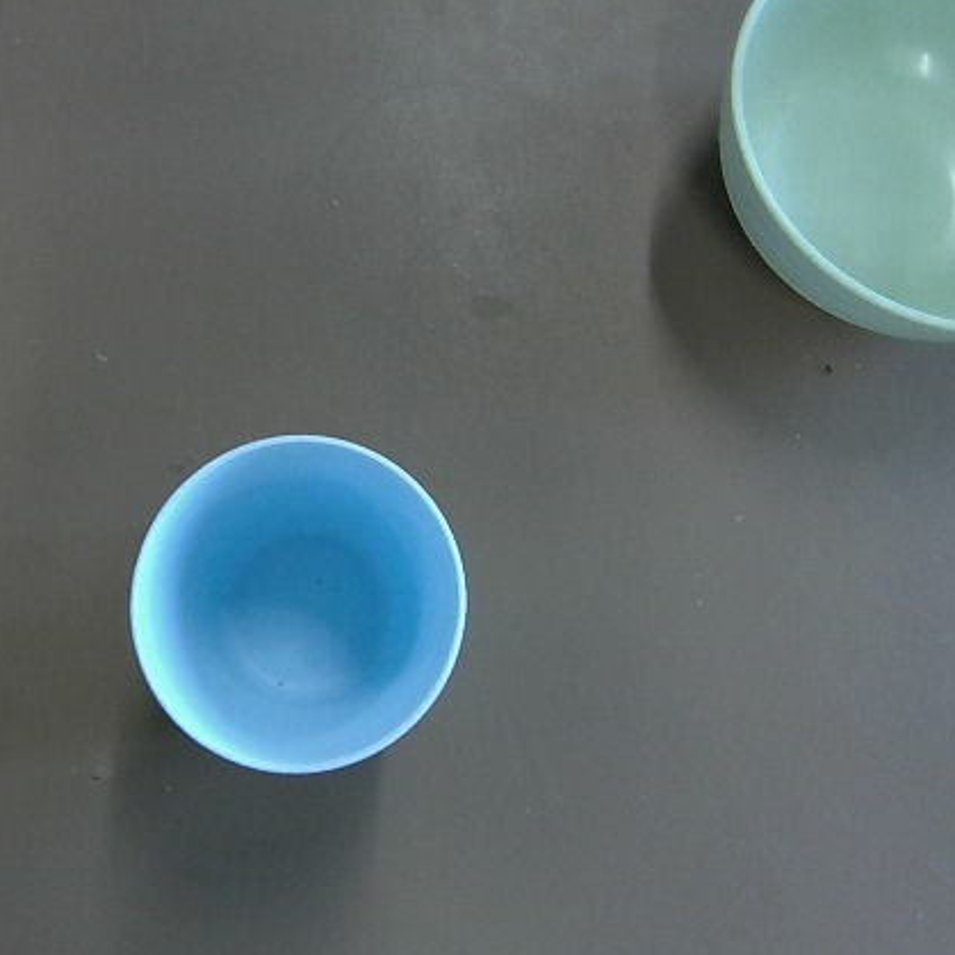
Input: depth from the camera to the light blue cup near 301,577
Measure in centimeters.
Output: 32.4 cm.
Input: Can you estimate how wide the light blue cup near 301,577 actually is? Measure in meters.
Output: Maybe 0.077 m.
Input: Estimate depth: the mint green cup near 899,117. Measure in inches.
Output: About 13.8 in from the camera.
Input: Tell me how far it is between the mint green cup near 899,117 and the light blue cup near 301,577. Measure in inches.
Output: About 9.8 in.
